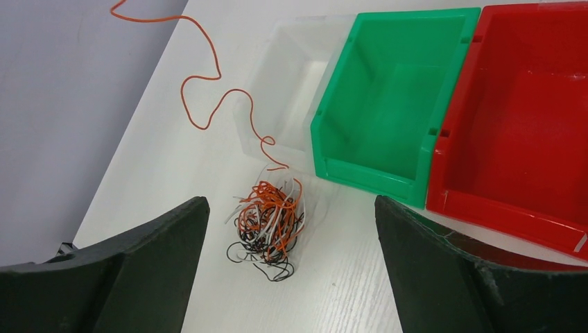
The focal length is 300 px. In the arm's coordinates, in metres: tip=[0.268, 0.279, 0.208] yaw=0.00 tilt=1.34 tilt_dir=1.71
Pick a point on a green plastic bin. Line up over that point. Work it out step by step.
Green plastic bin: pixel (386, 97)
Where the gripper would land: (387, 251)
Offset right in the image: about 0.023 m
Offset up in the image: about 0.179 m
Image right, in the arm's axes = (cos(yaw), sin(yaw)) = (cos(0.00), sin(0.00)) = (1.000, 0.000)
Image up, in the arm's axes = (-sin(yaw), cos(yaw)) = (0.000, 1.000)
Move = offset right * image right + offset up * image up = 0.023 * (1.000, 0.000) + 0.179 * (0.000, 1.000) = (0.023, 0.179) m
Goal = tip + move = (0.268, 0.279) + (0.023, 0.179) = (0.291, 0.458) m
Length of the move = sqrt(0.023^2 + 0.179^2) = 0.180 m
Lined up before moving (within 0.02 m)? 0.180 >= 0.02, so no
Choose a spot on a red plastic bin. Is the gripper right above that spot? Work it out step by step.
Red plastic bin: pixel (509, 183)
Where the gripper would land: (387, 251)
Offset right in the image: about 0.117 m
Offset up in the image: about 0.051 m
Image right, in the arm's axes = (cos(yaw), sin(yaw)) = (cos(0.00), sin(0.00)) = (1.000, 0.000)
Image up, in the arm's axes = (-sin(yaw), cos(yaw)) = (0.000, 1.000)
Move = offset right * image right + offset up * image up = 0.117 * (1.000, 0.000) + 0.051 * (0.000, 1.000) = (0.117, 0.051) m
Goal = tip + move = (0.268, 0.279) + (0.117, 0.051) = (0.385, 0.330) m
Length of the move = sqrt(0.117^2 + 0.051^2) = 0.128 m
Lined up (within 0.02 m)? 0.128 >= 0.02, so no
